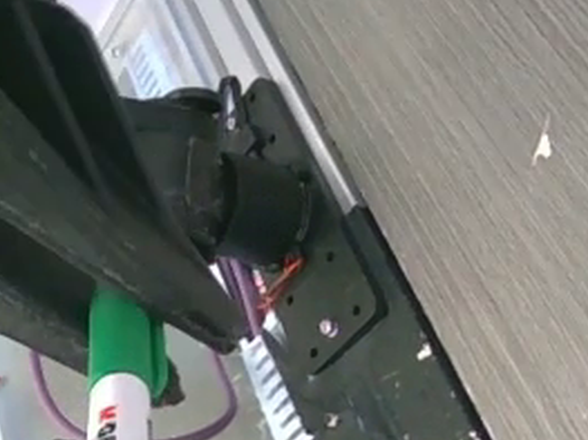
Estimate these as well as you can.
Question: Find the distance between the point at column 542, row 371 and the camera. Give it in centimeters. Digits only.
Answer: 46.8

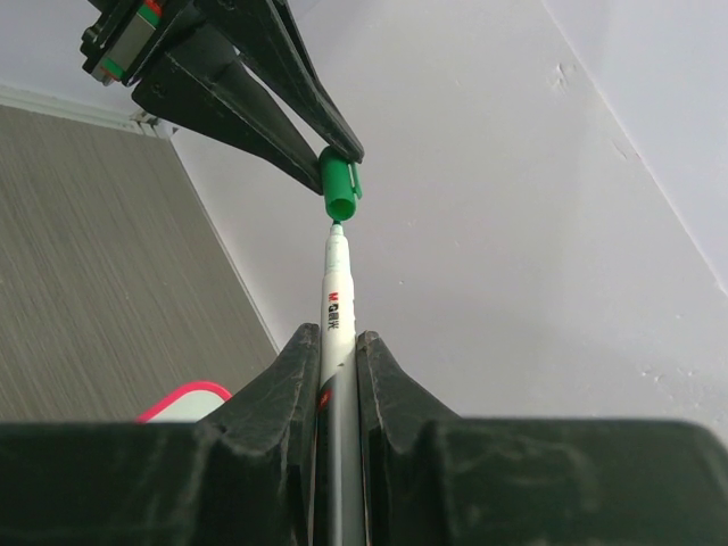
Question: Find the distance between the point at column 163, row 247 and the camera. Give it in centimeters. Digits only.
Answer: 70.3

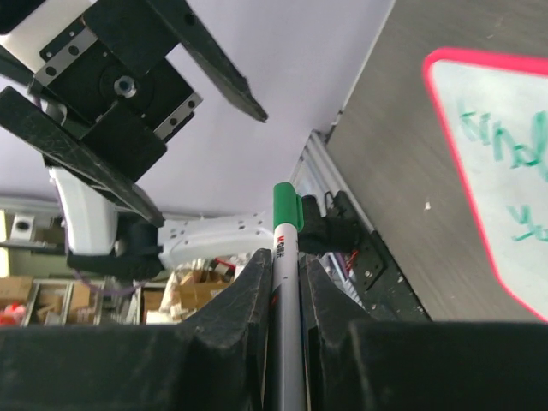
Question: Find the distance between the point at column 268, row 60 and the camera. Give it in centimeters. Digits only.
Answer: 73.7

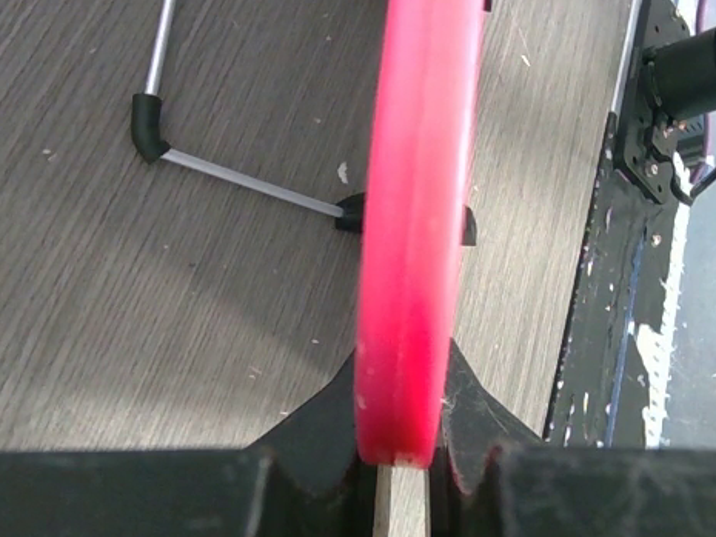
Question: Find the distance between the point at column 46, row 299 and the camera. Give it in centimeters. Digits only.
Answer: 23.8

